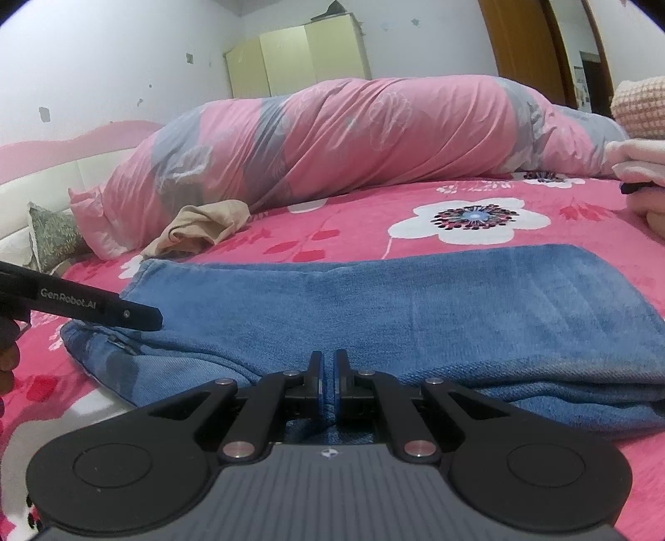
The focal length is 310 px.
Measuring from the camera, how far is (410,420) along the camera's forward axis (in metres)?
0.07

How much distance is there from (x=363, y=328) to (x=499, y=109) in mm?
673

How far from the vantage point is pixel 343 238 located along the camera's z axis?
44.0 cm

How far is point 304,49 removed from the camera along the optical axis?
68.19 inches

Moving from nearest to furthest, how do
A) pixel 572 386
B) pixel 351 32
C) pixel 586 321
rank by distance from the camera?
pixel 572 386
pixel 586 321
pixel 351 32

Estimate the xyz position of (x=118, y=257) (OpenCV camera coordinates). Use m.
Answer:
(-0.569, -0.075, 0.692)

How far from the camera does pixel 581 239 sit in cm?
27.8

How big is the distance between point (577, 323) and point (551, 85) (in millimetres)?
2611

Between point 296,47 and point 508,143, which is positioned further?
point 296,47

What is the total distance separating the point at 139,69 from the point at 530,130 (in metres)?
1.85

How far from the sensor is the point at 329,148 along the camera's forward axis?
0.62m

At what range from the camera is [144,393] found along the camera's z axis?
0.13m

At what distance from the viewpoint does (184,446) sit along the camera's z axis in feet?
0.17

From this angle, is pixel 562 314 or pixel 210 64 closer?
pixel 562 314

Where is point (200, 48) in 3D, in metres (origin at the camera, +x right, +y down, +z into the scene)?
(-0.937, -1.713, 1.601)

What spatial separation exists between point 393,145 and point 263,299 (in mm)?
520

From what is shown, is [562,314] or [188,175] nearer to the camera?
[562,314]

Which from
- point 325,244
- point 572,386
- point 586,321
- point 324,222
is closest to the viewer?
point 572,386

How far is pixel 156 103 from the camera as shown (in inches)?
51.99

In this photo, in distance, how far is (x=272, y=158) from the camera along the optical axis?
0.64 meters

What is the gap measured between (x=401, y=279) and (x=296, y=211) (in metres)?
0.49

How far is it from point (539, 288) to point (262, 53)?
2.42 m

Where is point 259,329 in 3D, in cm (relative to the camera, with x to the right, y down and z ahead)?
(-4.5, 2.8, 19.7)
